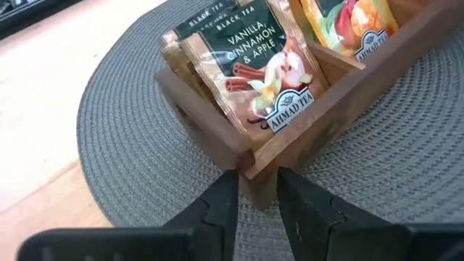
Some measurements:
[request] Measure the sideways offset of the tray near (429, 18) from the jaws.
[reply] To be in line with the tray near (429, 18), the fingertips should slide 10.5 cm to the right.
[request] Distance from the jaw tips to the tray near (429, 18) along the approach axis?
[reply] In the gripper's forward direction, the gap from the tips to the tray near (429, 18) measures 5.6 cm.
[request] fingertips to the beige tea packet near (257, 66), forward component along the gripper's pointing direction only?
[reply] The axial distance from the jaws to the beige tea packet near (257, 66) is 3.3 cm.
[request] How distant is the brand label near (293, 101) from the gripper fingertips?
[reply] The separation between the fingertips and the brand label near (293, 101) measures 4.6 cm.
[request] How much should the hand move in the plane at right angles to the fingers to point right at the beige tea packet near (257, 66)?
[reply] You point straight at the beige tea packet near (257, 66) after moving 0.2 cm to the right and 4.6 cm up.
[request] The tray near (429, 18) relative to the end effector axis, up/down, as seen from the wrist camera?
[reply] On the wrist cam picture, the tray near (429, 18) is away from where the fingers aim, vertically, by 7.2 cm up.
